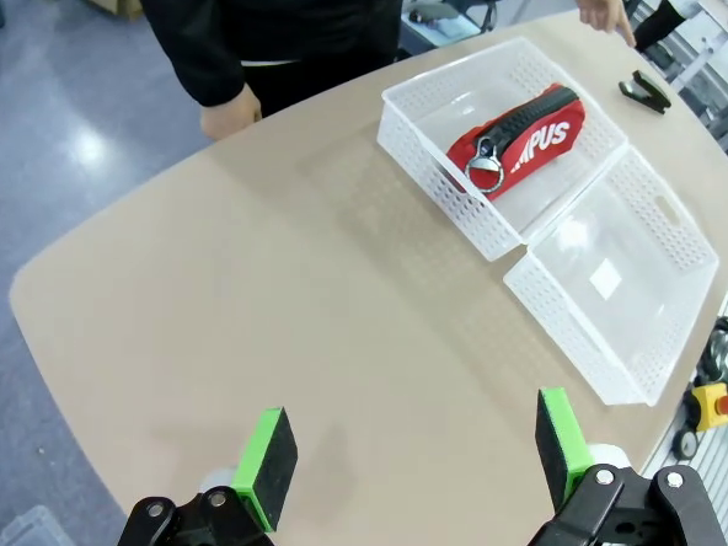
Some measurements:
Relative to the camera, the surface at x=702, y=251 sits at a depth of 50.0 cm.
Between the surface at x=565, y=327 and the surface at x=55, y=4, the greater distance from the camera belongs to the surface at x=55, y=4.
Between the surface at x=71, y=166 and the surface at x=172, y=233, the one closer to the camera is the surface at x=172, y=233.
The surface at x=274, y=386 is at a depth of 37.9 cm.
